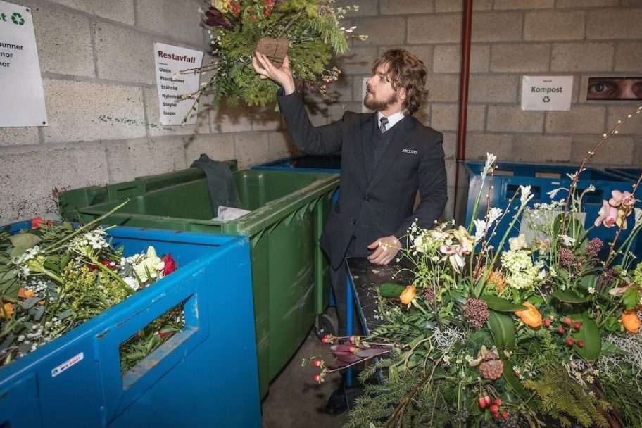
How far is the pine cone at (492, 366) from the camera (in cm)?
79.4
